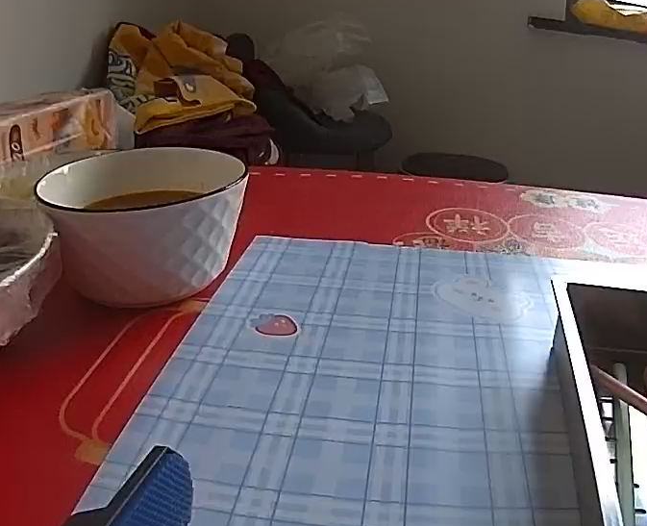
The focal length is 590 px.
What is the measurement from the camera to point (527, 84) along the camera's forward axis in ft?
4.02

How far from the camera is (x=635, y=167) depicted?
1240 millimetres

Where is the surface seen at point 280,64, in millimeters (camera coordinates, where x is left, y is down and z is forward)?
(92, -379, 1099)

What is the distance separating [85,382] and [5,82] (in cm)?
58.2

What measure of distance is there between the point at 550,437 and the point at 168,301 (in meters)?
0.24

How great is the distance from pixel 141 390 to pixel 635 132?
1.28m

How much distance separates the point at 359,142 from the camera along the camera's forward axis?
3.593 ft

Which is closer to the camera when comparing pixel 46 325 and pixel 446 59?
pixel 46 325

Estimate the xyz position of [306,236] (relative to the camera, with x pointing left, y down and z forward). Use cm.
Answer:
(1.4, -2.2, 47.7)

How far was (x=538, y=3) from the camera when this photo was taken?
1.16 metres

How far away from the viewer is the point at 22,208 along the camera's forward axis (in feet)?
1.08

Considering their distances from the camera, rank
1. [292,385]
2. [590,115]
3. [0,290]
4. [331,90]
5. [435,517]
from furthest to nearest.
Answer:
[590,115] > [331,90] > [292,385] > [0,290] > [435,517]

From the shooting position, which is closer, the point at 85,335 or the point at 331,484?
the point at 331,484

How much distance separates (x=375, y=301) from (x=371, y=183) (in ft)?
0.86

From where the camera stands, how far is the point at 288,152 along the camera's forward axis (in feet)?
3.43

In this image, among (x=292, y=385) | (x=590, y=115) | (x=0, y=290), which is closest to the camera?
(x=0, y=290)

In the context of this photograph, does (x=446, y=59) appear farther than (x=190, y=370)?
Yes

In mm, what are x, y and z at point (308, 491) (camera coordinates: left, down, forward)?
(8, 92, 227)

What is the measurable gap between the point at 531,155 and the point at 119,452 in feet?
4.01

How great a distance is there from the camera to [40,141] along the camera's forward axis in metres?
0.59

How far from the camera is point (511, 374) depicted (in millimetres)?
299

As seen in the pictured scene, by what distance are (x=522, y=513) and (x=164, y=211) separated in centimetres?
24.0

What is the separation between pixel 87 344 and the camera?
325mm
